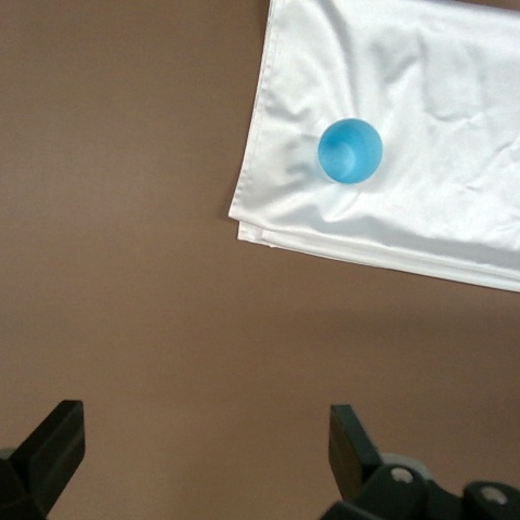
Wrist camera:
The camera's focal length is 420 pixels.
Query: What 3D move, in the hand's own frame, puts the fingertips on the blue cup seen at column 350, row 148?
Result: right by 146 mm / up by 168 mm / forward by 342 mm
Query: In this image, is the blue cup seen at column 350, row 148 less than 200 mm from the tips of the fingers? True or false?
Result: false
